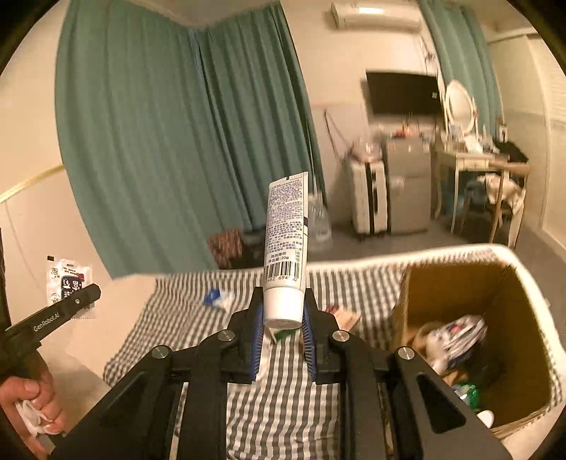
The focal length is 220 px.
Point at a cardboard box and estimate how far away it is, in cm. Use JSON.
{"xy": [443, 293], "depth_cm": 29.6}
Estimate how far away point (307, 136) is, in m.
1.808
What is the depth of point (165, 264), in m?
1.132
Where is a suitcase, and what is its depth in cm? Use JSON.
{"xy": [368, 187], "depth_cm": 150.9}
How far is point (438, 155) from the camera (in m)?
1.447
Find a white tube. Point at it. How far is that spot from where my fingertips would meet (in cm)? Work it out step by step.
Where the fingertips would meet: pixel (283, 297), depth ≈ 12.9 cm
White tube: pixel (276, 289), depth ≈ 9.8 cm
Forward = object depth − fingertip depth = 9.8 − 12.9 = -3.1 cm
Right of the fingertips ≈ -0.4 cm
Down from the fingertips ≈ -1.2 cm
Total distance = √(forward² + right² + down²) = √((-3.1)² + (-0.4)² + (-1.2)²) = 3.3 cm
